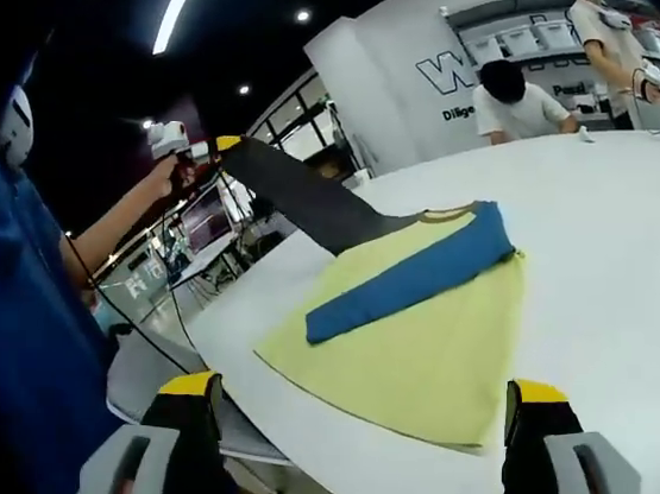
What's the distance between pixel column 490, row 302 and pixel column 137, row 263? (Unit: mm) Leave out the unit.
5185

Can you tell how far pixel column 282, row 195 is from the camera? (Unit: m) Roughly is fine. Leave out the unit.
0.49

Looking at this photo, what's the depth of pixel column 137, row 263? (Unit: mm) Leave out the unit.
3726

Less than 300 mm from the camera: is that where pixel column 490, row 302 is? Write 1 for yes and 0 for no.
1

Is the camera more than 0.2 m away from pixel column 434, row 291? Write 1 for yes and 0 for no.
1

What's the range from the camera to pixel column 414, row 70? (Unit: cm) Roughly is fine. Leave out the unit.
213

